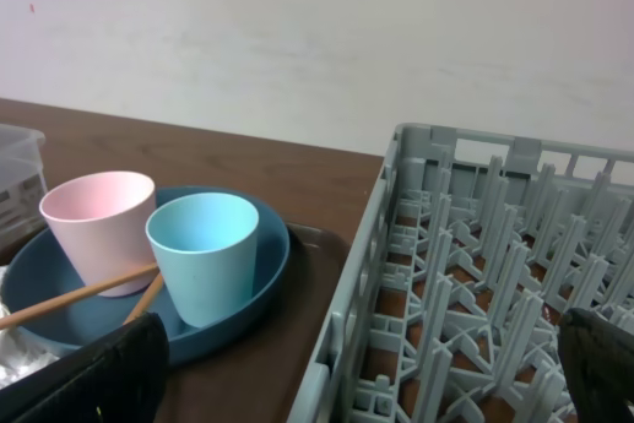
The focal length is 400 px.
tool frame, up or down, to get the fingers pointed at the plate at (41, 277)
down
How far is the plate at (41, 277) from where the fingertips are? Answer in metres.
0.315
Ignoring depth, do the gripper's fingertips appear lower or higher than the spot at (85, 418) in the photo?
higher
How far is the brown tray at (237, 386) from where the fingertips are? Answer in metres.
0.211
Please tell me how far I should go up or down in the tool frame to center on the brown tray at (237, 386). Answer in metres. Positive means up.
-0.155
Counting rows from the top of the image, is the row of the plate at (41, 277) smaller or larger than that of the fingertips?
smaller
